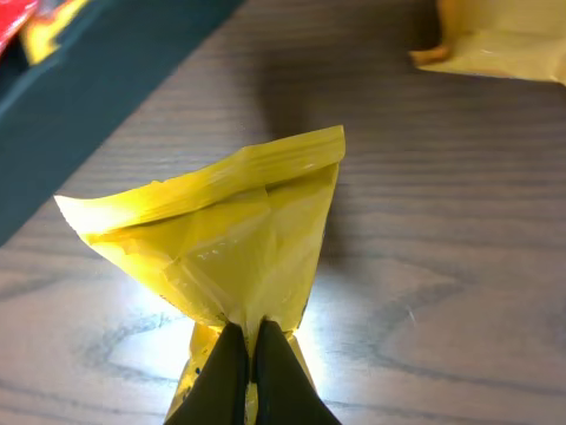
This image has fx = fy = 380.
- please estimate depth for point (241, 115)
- 16.8 cm
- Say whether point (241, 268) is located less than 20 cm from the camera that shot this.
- yes
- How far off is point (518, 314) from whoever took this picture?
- 18.4 cm
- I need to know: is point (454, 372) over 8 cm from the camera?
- yes
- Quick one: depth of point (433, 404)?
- 19.6 cm
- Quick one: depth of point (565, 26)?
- 13.3 cm
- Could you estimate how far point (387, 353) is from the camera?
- 19.1 cm
